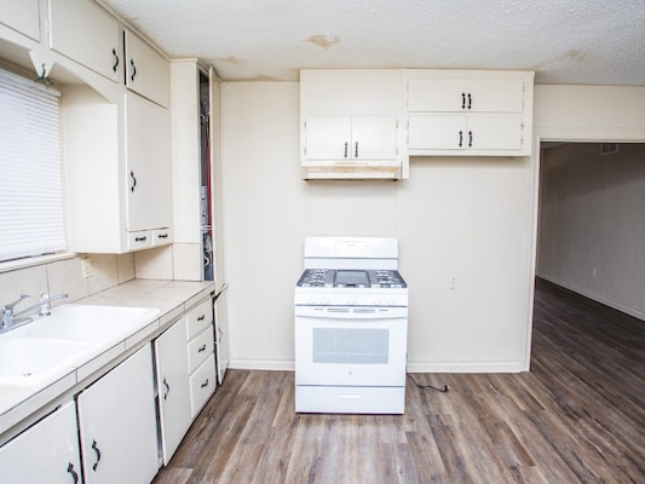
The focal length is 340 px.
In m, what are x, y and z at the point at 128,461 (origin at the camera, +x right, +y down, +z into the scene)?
(-0.88, 1.00, 1.61)

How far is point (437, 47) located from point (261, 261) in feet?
6.89

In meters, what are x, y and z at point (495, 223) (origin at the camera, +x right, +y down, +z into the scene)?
(1.50, -0.16, 2.85)

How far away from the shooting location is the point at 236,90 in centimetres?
291

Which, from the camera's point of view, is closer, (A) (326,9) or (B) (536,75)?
(A) (326,9)

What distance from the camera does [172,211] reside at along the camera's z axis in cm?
258

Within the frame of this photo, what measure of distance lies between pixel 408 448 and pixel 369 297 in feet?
3.06

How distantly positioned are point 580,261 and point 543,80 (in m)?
3.86

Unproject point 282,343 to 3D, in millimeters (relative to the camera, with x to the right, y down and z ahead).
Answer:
(-345, 896, 3044)

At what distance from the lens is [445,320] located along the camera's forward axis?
2.94 meters

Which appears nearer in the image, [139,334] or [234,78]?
[139,334]

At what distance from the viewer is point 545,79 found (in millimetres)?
2632

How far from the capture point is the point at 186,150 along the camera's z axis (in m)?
2.54

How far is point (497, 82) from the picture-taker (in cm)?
251

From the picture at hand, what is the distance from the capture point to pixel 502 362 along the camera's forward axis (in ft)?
9.56

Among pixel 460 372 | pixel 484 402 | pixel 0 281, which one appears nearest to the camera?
pixel 0 281

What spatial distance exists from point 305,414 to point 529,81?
2969mm

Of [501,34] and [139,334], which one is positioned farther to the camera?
[501,34]

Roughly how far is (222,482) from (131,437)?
553mm

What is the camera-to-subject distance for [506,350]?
292cm

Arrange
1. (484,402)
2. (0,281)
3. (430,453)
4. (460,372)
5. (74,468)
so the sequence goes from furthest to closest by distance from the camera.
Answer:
1. (460,372)
2. (484,402)
3. (430,453)
4. (0,281)
5. (74,468)

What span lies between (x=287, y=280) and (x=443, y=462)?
1.75m

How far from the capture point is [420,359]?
2.96m
